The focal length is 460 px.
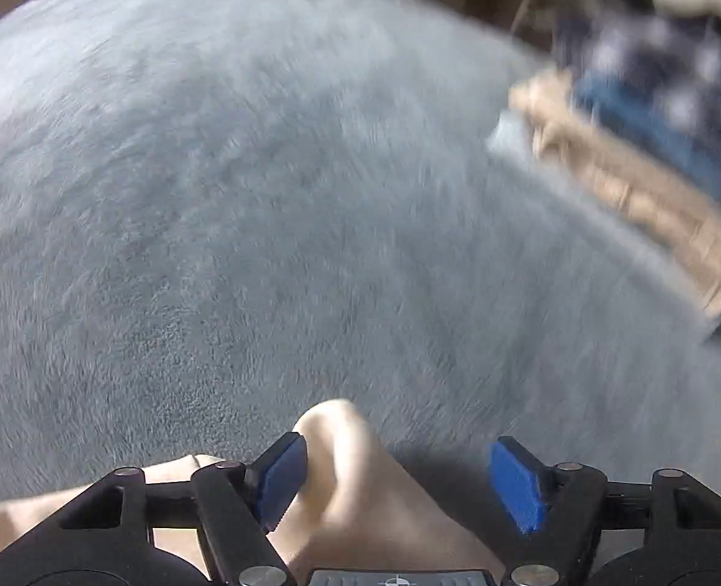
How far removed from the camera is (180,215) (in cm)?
24.7

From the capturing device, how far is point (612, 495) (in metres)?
0.082

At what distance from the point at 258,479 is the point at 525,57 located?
1.719ft

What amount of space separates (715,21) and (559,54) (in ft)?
3.289

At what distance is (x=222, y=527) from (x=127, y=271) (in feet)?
0.615

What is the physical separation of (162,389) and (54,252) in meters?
0.113

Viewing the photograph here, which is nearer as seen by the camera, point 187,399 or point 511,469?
point 511,469

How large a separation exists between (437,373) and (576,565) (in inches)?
6.34

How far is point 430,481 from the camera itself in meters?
0.189

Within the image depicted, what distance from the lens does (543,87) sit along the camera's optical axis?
0.290 meters

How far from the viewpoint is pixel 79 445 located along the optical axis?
0.171 metres

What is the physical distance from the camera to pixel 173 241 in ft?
0.775

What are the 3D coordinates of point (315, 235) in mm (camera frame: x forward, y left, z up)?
(253, 25, 32)

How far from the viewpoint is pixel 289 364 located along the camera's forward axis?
0.210m

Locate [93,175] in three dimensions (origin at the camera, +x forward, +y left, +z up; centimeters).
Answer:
(25.3, 17.2, 7.8)

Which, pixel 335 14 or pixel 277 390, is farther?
pixel 335 14

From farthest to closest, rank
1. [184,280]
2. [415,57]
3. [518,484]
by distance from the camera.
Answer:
[415,57] → [184,280] → [518,484]

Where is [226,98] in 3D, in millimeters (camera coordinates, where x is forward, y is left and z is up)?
(311, 101, 145)

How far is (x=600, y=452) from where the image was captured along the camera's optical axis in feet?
0.683

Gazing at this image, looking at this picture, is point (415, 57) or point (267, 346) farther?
point (415, 57)

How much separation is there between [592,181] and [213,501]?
12.01 inches

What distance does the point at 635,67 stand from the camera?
217 millimetres

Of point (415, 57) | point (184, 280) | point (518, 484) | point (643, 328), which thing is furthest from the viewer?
point (415, 57)
